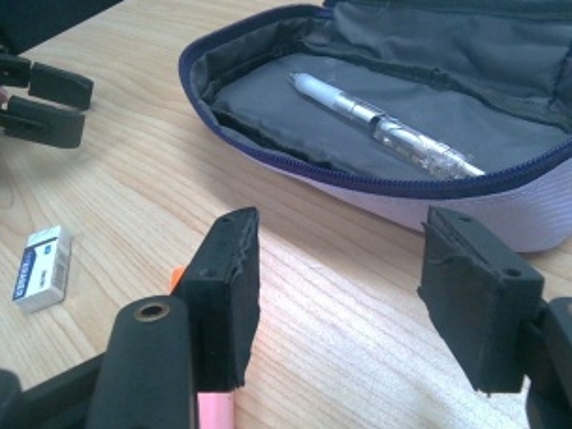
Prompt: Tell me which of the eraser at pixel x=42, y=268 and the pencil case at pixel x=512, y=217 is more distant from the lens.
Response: Of the eraser at pixel x=42, y=268 and the pencil case at pixel x=512, y=217, the camera is farther from the eraser.

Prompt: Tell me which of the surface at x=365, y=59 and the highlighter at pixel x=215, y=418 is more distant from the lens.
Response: Of the surface at x=365, y=59 and the highlighter at pixel x=215, y=418, the camera is farther from the surface at x=365, y=59.

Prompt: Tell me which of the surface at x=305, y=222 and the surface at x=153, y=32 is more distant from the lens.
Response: Of the surface at x=305, y=222 and the surface at x=153, y=32, the camera is farther from the surface at x=153, y=32.

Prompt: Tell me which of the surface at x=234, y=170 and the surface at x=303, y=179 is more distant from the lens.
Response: Of the surface at x=234, y=170 and the surface at x=303, y=179, the camera is farther from the surface at x=234, y=170.

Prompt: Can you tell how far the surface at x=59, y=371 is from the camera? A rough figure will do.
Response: The camera's distance to the surface at x=59, y=371 comes out to 17 centimeters.

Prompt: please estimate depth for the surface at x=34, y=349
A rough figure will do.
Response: The surface at x=34, y=349 has a depth from the camera of 18 centimeters.

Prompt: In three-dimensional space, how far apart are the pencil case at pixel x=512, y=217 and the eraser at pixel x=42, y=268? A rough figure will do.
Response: The vector from the pencil case at pixel x=512, y=217 to the eraser at pixel x=42, y=268 has a length of 20 centimeters.

